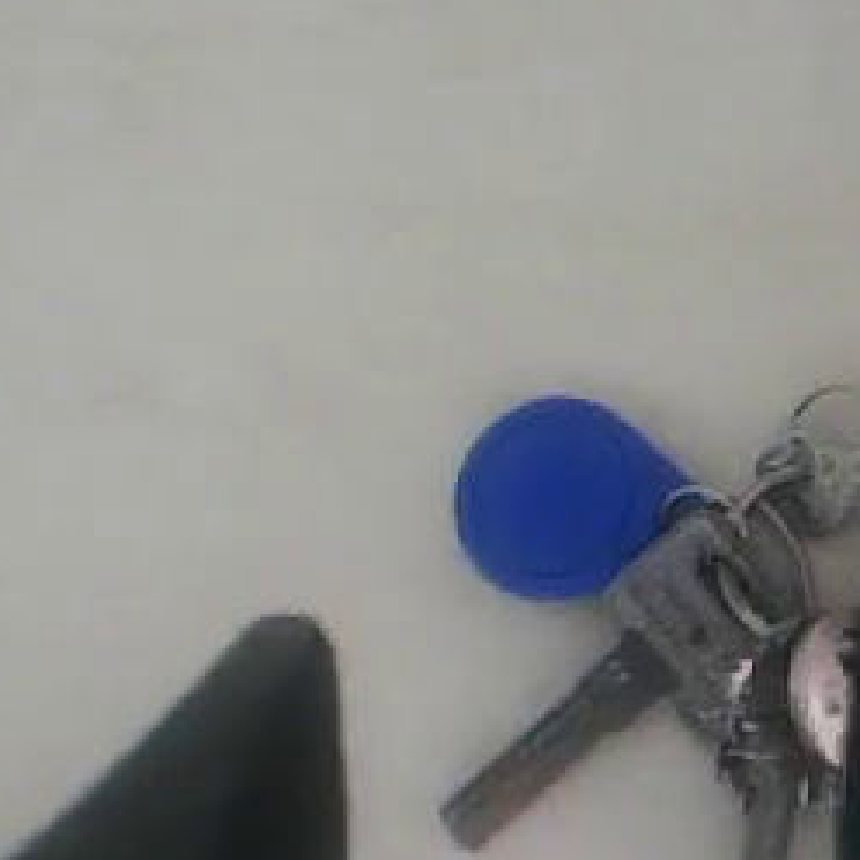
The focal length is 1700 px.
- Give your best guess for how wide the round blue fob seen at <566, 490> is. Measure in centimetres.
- Approx. 3.1 centimetres
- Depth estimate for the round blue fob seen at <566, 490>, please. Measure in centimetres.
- Approx. 25.5 centimetres
